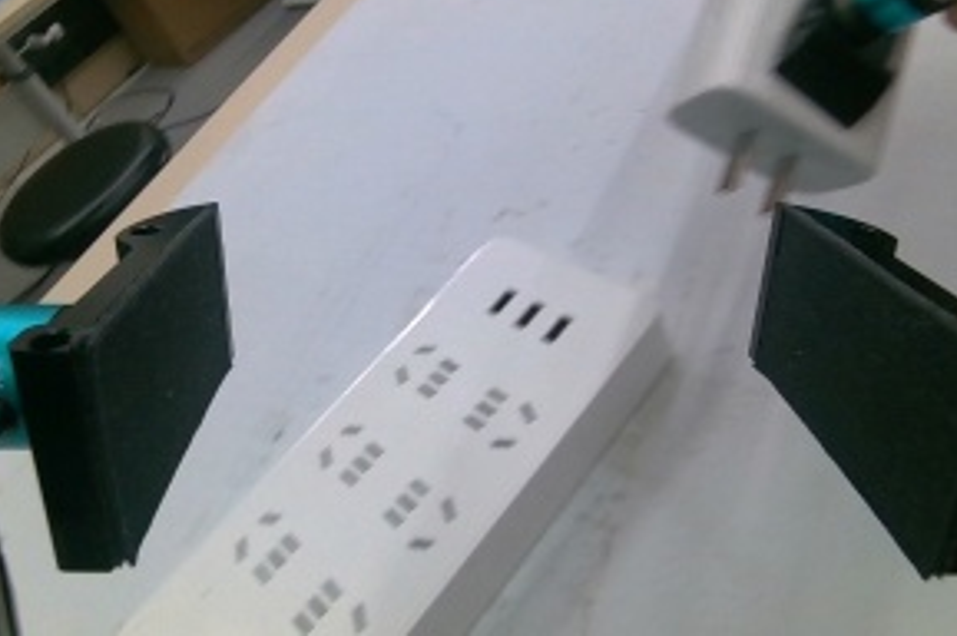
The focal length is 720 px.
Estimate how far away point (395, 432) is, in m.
0.263
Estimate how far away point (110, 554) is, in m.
0.073
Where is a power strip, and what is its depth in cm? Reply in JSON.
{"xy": [375, 541], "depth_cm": 23.5}
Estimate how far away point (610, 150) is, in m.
0.372
